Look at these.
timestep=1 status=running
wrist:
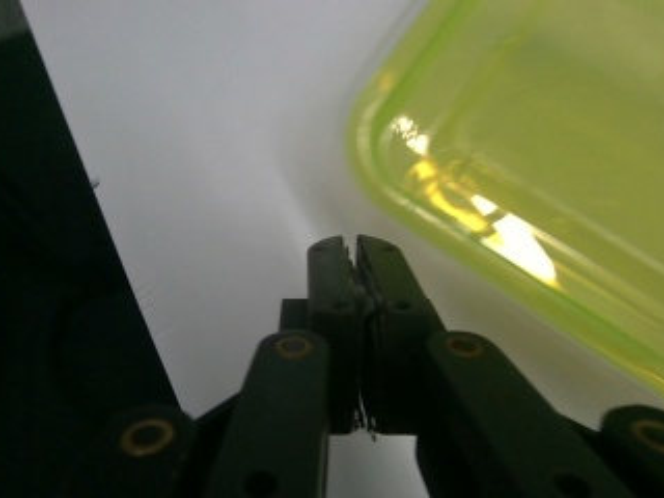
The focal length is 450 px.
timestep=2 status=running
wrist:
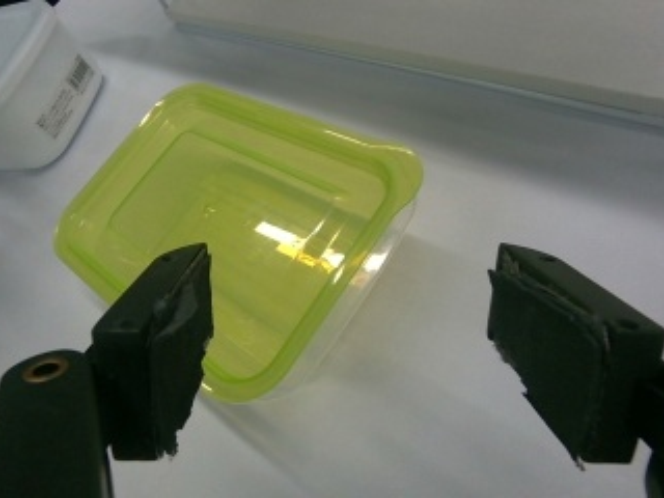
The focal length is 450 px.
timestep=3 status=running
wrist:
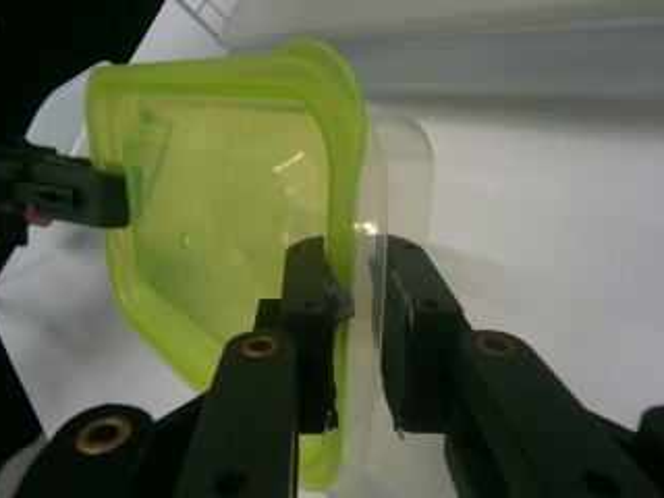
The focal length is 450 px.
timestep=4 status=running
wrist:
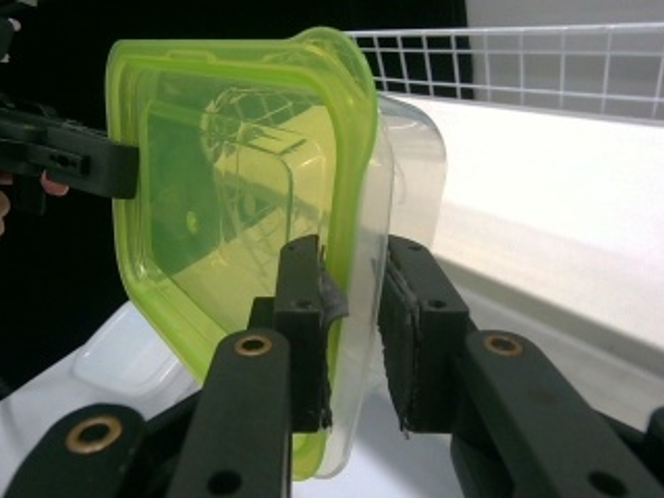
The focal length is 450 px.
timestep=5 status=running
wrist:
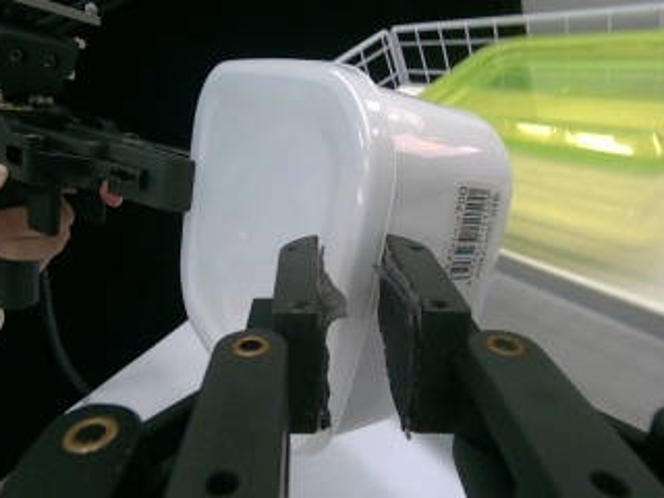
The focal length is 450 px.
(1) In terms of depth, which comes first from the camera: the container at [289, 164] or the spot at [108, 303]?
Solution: The container at [289, 164].
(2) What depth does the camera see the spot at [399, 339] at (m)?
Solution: ~0.085 metres.
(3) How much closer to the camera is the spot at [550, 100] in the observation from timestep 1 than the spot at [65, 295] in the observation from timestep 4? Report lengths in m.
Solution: 0.953 metres.
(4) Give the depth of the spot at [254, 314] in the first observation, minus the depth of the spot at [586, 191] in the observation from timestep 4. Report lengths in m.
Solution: -0.063 metres.
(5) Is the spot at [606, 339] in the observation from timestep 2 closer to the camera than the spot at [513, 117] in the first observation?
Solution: Yep.
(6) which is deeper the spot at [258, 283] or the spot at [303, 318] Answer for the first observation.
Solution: The spot at [258, 283].
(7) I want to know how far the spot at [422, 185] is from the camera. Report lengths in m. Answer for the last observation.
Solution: ~0.119 metres.
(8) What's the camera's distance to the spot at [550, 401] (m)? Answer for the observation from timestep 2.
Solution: ~0.082 metres.
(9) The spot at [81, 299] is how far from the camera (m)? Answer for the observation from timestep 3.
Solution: ~0.334 metres.
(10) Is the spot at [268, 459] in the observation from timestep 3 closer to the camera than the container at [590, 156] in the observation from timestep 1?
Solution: Yep.
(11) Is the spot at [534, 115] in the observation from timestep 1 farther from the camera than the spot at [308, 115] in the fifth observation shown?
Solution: Yep.
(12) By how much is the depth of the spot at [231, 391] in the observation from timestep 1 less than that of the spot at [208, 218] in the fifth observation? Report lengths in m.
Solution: 0.037 metres.
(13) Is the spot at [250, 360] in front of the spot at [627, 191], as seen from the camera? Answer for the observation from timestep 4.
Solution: Yep.
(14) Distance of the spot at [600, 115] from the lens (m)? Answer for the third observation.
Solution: ~0.169 metres.
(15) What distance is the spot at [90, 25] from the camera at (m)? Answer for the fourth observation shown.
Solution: ~0.957 metres.
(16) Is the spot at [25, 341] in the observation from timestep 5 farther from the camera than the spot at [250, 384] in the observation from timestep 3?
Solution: Yep.
